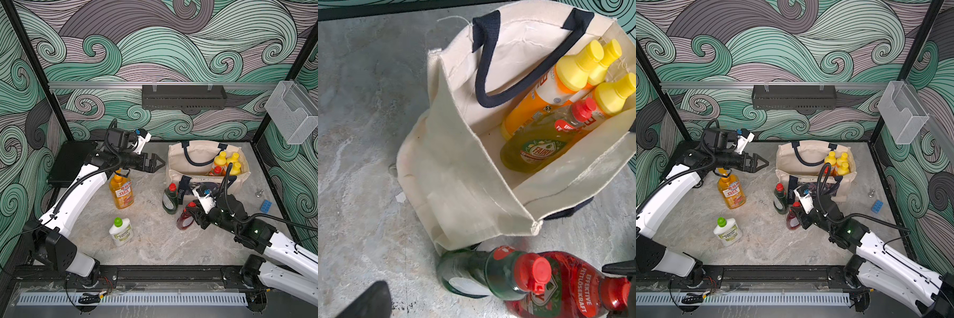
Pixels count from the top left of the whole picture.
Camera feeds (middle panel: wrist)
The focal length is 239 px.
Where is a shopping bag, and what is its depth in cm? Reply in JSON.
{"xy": [453, 163], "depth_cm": 21.5}
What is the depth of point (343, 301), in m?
0.29
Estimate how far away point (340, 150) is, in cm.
34.7
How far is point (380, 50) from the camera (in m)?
0.43
